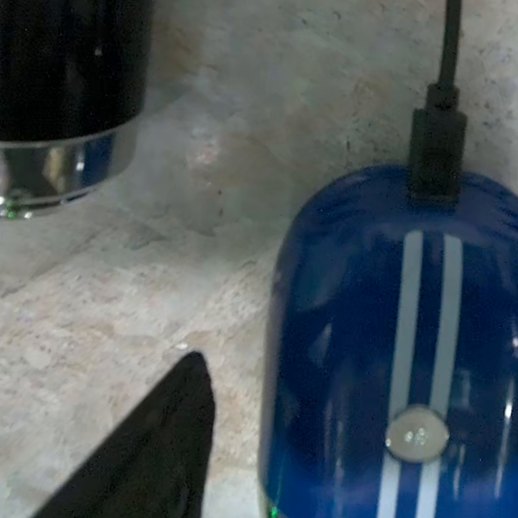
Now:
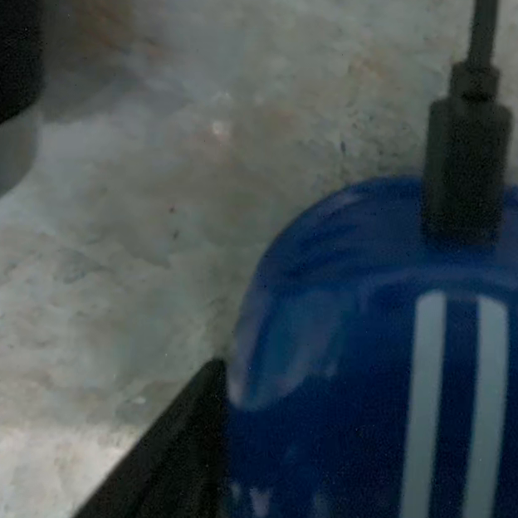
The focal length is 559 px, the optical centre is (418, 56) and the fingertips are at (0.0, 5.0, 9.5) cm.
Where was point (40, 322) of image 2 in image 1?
[109, 282]
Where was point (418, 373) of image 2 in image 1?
[404, 285]
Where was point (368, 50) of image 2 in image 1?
[368, 75]
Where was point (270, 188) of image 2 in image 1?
[294, 175]
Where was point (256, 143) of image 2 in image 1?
[286, 142]
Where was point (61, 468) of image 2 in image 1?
[114, 405]
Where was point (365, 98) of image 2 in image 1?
[365, 110]
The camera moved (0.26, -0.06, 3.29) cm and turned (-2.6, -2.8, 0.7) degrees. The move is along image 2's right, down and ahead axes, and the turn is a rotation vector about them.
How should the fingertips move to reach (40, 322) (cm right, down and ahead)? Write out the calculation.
In image 1: (109, 282)
Lens distortion: small
Corrected for the turn = (109, 282) rotated by (2.6, 2.8, -0.7) degrees = (151, 251)
Shift in x = 151 - 40 = 111 px
Pixels from centre = 151 - 418 = -267 px
Depth = (focal length * move right - pixels from centre * move ahead) / shift = (559 * 0.26 - (-267) * 3.29) / 111 = (145.34 - (-878.43)) / 111 = 1023.77 / 111 = 9.2 cm
Right of the camera ~ -6.2 cm
Down from the camera ~ 4.1 cm
Offset = (right, down, depth) - fingertips = (-6.2, 4.1, 9.2) - (0.0, 5.0, 9.5) = (-6.2, -0.9, -0.3) cm
Between the fingers? no
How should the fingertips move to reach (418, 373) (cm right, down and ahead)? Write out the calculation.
In image 1: (404, 285)
Lens distortion: small
Corrected for the turn = (404, 285) rotated by (2.6, 2.8, -0.7) degrees = (434, 256)
Shift in y = 256 - 373 = -117 px
Pixels from centre = 256 - 56 = 200 px
Depth = (focal length * move down - pixels from centre * move ahead) / shift = (559 * (-0.06) - 200 * 3.29) / (-117) = (-33.54 - 658) / (-117) = -691.54 / (-117) = 5.9 cm
Right of the camera ~ 0.0 cm
Down from the camera ~ 3.1 cm
Offset = (right, down, depth) - fingertips = (0.0, 3.1, 5.9) - (0.0, 5.0, 9.5) = (0.0, -1.9, -3.6) cm
Between the fingers? no
